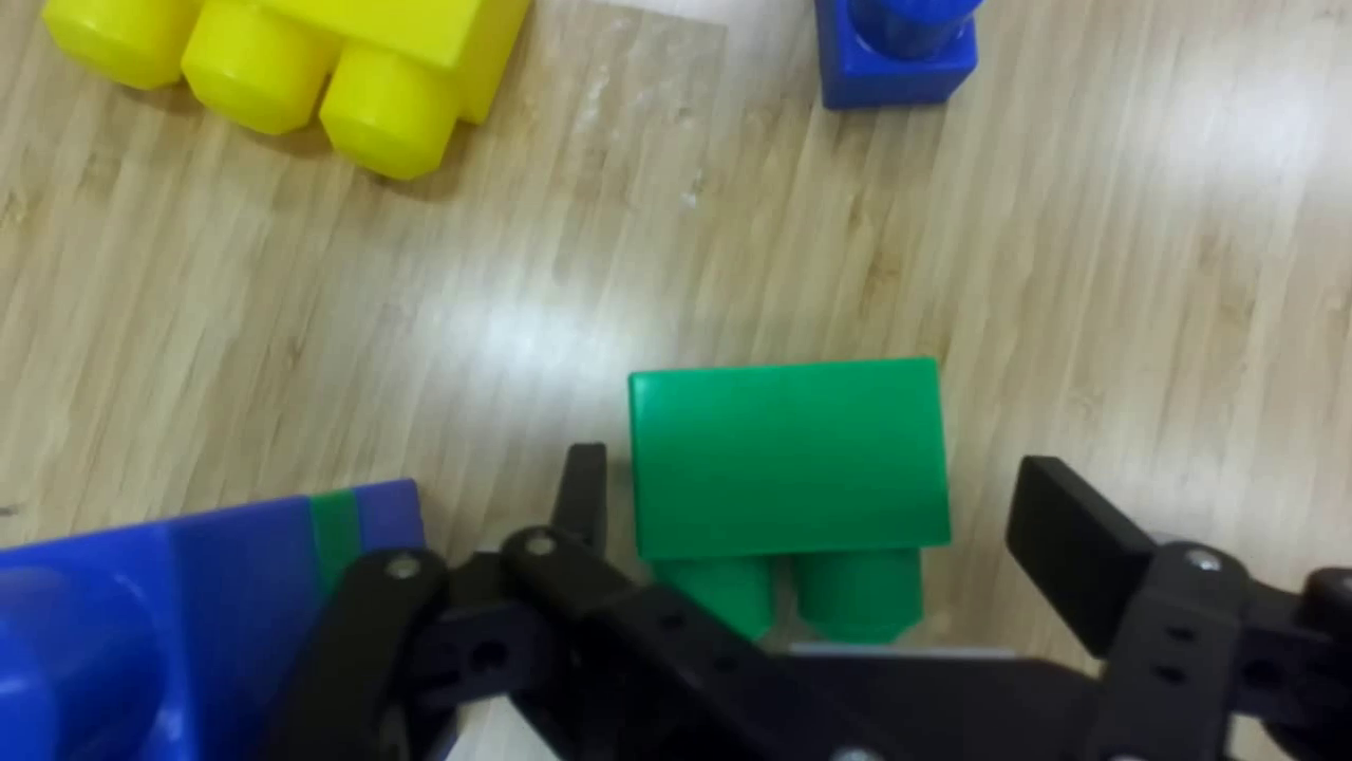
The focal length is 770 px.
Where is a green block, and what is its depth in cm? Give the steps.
Location: (789, 461)
Endpoints: (635, 513), (948, 498)
Span in the image = √((948 − 635)² + (513 − 498)²) = 313 px
Actual span ≈ 6.1 cm
Depth = focal length × actual span ÷ span in the image = 770 × 6.1 ÷ 313 = 15.0 cm
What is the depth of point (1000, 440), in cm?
18.9
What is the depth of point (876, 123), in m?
0.193
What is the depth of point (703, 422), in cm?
15.1
